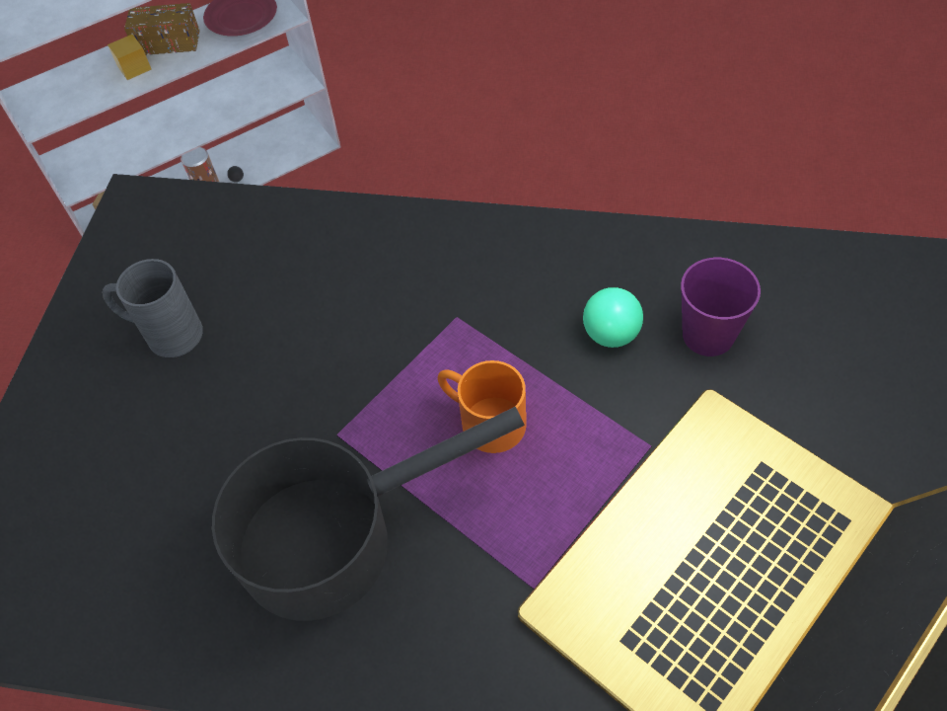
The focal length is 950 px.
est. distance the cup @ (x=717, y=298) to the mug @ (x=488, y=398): 30.6 cm
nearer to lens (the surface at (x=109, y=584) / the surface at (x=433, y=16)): the surface at (x=109, y=584)
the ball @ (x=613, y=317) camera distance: 111.3 cm
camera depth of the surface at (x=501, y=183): 233.0 cm
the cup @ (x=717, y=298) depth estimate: 115.8 cm
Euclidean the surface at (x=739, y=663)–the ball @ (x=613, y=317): 40.2 cm
